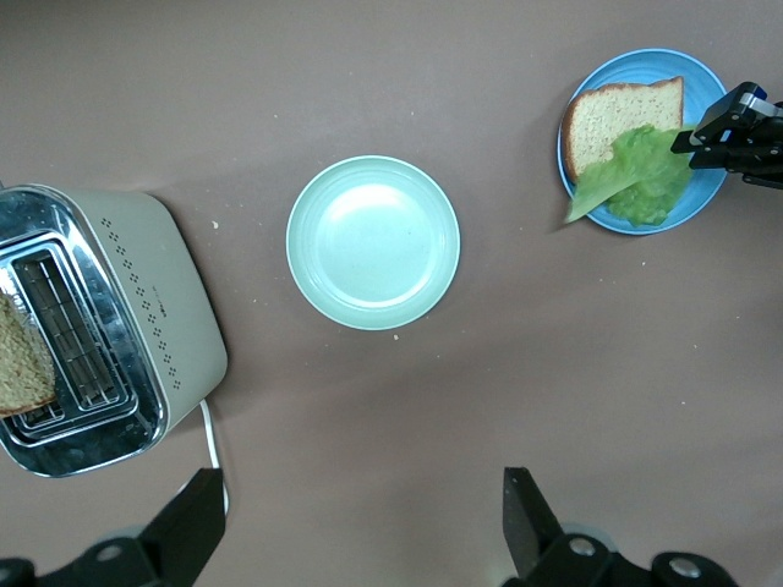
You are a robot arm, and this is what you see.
**Hit the toaster from its left side, as seen in the image: would it move toward the picture's middle?**
yes

**Which side of the image centre has room free of the toaster, left or right?**
right

